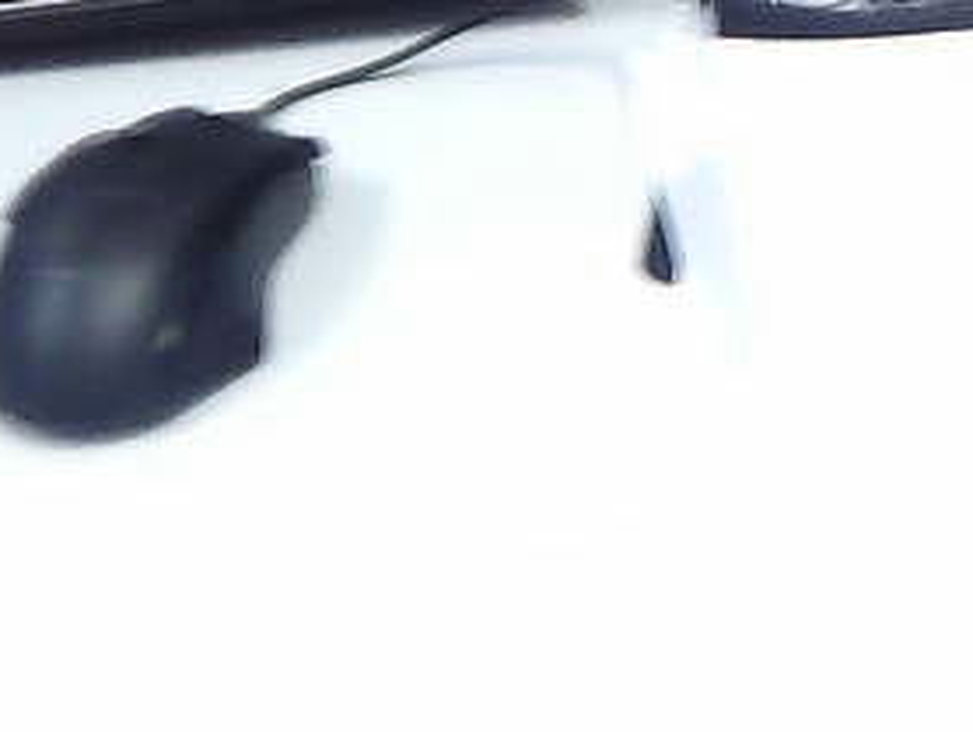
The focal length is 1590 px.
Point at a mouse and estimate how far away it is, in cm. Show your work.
Location: (152, 232)
Opposite edges: (7, 227), (262, 312)
Size in pixels = sqrt((262 - 7)**2 + (312 - 227)**2) = 269 px
Real size ~ 6.0 cm
Depth = focal length * real size / size in pixels = 1590 * 6.0 / 269 = 35.5 cm
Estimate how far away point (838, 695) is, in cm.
28.1
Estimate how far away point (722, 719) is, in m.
0.278
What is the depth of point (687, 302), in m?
0.378
